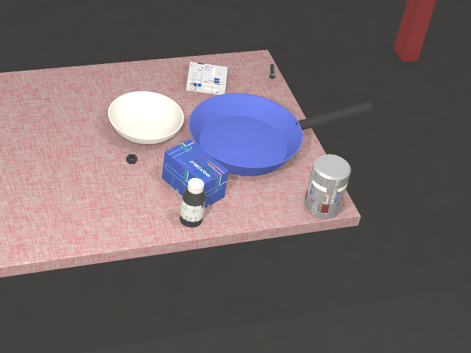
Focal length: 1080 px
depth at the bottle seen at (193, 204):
2.0 meters
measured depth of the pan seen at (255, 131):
2.3 meters
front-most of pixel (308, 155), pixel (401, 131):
pixel (308, 155)
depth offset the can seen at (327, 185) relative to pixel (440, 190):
-1.1 meters
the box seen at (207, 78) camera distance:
2.4 meters
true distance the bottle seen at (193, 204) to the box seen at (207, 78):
0.4 meters
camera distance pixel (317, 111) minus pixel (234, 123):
1.1 meters
